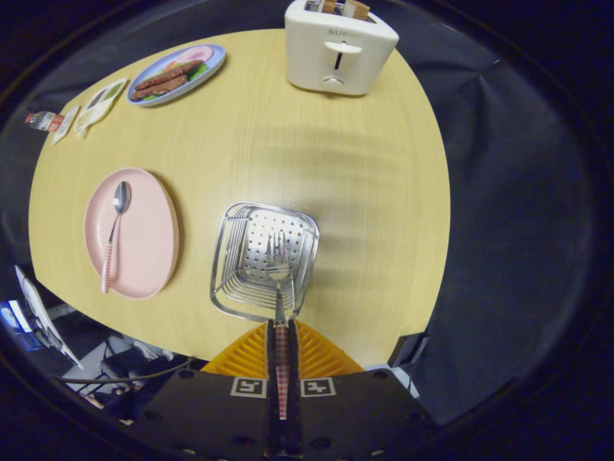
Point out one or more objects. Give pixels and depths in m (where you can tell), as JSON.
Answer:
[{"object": "round wooden table", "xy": [320, 166], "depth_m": 0.253}, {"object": "wire cutlery holder", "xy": [231, 255]}, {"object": "fork", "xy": [279, 272]}, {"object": "white toaster", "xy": [339, 51]}, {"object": "pink plate", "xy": [149, 237], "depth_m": 0.231}, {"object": "spoon", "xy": [114, 230], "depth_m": 0.219}]

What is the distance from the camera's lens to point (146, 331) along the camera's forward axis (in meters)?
0.245

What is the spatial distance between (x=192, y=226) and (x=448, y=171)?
40.6 cm

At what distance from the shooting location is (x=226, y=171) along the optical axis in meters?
0.243

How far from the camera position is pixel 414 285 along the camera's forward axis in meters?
0.278

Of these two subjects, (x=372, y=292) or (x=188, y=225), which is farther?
(x=372, y=292)

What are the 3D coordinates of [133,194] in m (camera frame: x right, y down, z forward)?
(-0.255, -0.065, 0.221)

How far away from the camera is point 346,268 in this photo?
26.7 centimetres

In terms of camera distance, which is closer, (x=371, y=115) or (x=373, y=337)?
(x=371, y=115)

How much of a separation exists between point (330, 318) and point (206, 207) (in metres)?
0.247

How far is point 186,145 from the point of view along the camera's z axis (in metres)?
0.232

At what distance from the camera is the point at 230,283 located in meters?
0.247

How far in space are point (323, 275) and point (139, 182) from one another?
30.8 centimetres

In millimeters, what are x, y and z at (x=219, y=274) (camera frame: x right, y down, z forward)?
(-116, 67, 252)

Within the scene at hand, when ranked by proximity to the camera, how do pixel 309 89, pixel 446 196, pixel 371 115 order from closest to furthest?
pixel 309 89
pixel 371 115
pixel 446 196

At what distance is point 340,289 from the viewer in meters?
0.269

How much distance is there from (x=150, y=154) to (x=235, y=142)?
14.3 cm

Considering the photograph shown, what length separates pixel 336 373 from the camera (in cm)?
7.2
